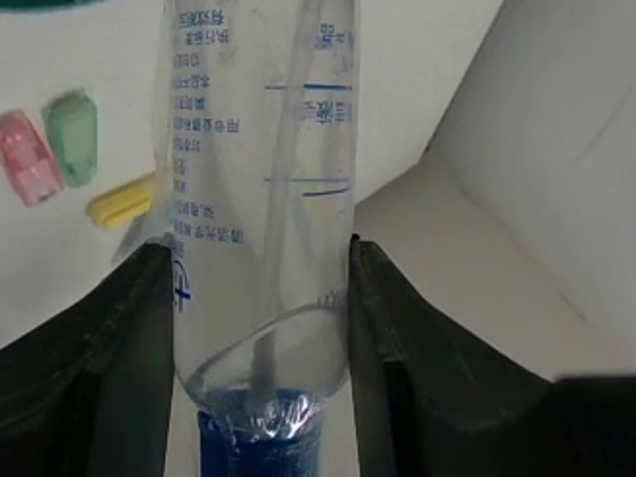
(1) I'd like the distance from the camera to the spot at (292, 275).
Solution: about 12.6 cm
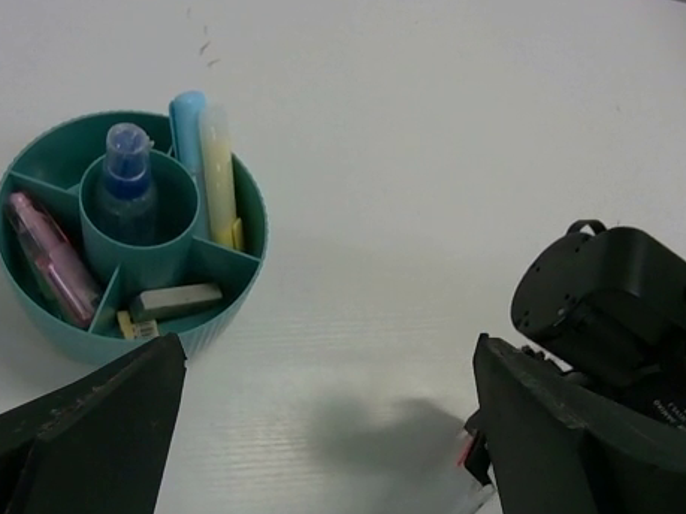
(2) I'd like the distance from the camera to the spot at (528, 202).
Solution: about 56.1 cm
